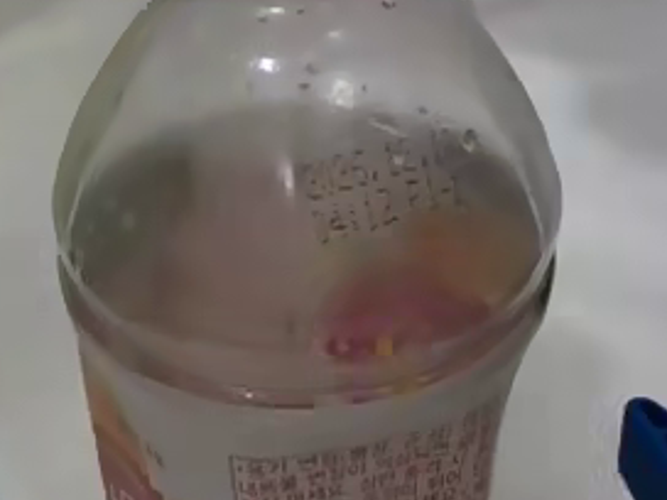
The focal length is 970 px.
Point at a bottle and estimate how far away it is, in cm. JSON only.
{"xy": [300, 307], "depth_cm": 10.5}
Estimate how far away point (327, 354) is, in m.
0.107
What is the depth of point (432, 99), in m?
0.107
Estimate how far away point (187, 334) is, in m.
0.109
